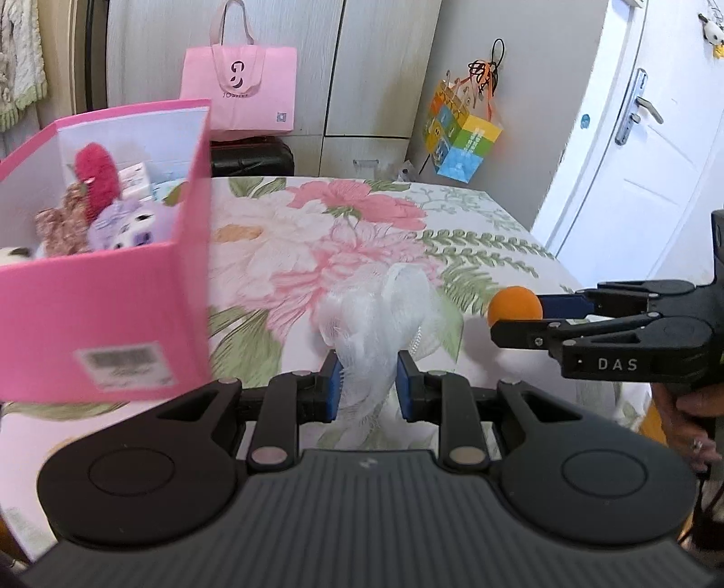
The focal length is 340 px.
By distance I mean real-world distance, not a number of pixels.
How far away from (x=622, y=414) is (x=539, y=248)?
0.256 metres

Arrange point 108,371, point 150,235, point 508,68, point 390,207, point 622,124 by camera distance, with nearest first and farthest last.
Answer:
1. point 108,371
2. point 150,235
3. point 390,207
4. point 622,124
5. point 508,68

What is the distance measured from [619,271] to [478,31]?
96.0 centimetres

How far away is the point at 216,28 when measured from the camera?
26.43 inches

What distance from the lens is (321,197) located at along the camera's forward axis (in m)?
0.390

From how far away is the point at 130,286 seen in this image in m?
0.109

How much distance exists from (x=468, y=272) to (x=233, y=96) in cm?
76.4

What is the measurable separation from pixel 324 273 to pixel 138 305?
180 mm

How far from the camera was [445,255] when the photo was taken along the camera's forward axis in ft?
1.132

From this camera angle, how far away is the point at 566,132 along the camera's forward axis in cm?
59.7

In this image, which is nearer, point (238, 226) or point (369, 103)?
point (238, 226)

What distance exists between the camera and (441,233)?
14.84 inches

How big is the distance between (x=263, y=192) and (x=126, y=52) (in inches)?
30.84

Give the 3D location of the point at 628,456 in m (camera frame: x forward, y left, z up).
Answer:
(0.047, -0.056, -0.037)

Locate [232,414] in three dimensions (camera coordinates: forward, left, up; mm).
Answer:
(82, 37, -37)

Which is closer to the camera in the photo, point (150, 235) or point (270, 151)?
point (150, 235)

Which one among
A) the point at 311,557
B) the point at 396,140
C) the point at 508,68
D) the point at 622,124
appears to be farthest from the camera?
the point at 396,140

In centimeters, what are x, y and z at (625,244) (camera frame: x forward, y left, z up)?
(89.4, -88.1, 11.9)

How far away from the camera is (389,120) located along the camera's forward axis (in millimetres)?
1109

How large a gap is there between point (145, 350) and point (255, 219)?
220 mm

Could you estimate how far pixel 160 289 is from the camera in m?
0.116

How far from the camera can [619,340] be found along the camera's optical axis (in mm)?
131

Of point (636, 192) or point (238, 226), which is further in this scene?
point (636, 192)
